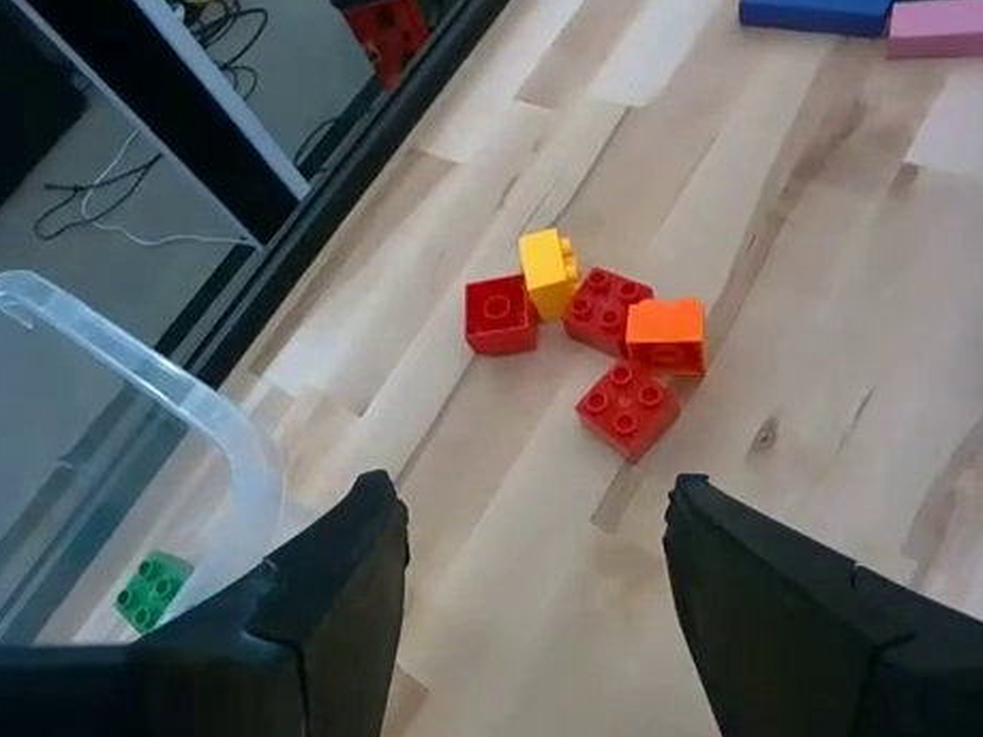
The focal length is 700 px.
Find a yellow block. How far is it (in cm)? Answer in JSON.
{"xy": [547, 249], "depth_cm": 33.2}
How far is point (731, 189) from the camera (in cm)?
35.0
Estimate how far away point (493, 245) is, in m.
0.385
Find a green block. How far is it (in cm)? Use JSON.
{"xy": [148, 594], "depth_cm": 33.1}
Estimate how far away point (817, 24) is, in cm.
37.0
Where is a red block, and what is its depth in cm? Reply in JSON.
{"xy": [628, 408], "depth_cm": 29.7}
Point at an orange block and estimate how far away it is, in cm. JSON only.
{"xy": [667, 326], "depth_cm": 29.3}
